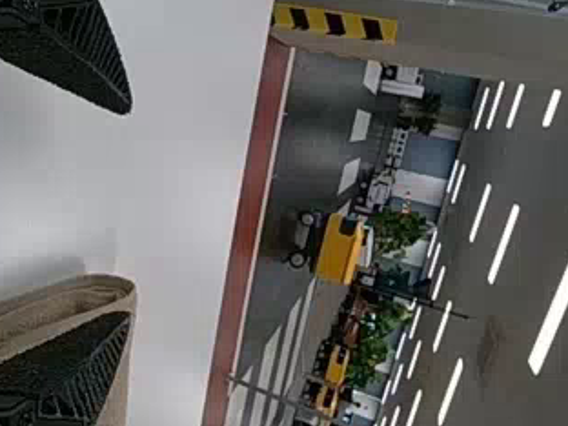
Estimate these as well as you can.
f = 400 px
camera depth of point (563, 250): 393.4 cm
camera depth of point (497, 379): 474.1 cm
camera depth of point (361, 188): 951.2 cm
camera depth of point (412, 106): 1380.4 cm
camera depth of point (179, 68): 36.1 cm
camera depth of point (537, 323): 408.1 cm
